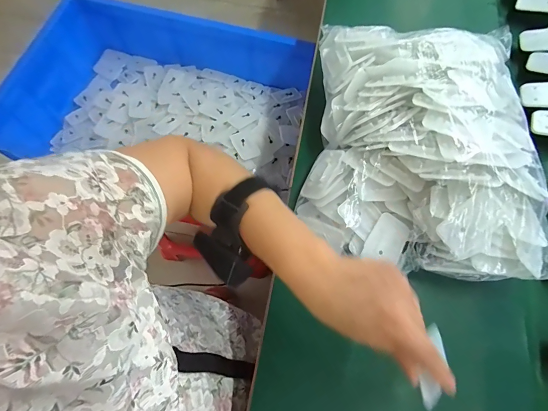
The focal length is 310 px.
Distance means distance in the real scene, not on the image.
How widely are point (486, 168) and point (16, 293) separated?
1.241 feet

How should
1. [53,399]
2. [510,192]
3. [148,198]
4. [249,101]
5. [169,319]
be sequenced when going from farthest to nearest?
[249,101]
[169,319]
[510,192]
[148,198]
[53,399]

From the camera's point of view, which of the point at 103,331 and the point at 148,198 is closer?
the point at 103,331

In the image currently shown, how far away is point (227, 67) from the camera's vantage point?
0.751 metres

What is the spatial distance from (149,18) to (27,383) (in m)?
0.733

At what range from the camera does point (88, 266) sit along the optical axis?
19.2cm

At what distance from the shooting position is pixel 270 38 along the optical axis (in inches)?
25.30

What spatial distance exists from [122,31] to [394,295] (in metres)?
0.802

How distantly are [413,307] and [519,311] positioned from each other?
243 mm

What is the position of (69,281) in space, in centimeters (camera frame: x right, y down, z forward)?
(-10.4, 3.9, 16.5)

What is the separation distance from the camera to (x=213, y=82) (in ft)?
2.409

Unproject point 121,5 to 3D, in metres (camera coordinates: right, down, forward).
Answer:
(-0.317, -0.420, 0.670)

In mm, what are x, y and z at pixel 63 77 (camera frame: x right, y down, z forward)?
(-467, -285, 718)

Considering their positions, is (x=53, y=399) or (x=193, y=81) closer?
(x=53, y=399)

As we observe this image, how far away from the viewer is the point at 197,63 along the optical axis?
76.3cm

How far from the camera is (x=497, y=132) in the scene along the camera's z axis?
315 millimetres

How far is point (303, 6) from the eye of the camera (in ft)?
4.461

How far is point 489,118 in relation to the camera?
31.8 cm

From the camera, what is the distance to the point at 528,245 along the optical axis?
313 mm

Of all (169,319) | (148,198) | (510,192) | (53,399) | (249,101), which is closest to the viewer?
(53,399)

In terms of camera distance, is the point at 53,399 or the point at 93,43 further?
the point at 93,43

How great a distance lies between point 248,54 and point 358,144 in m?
0.447

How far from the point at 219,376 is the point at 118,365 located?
0.229 meters
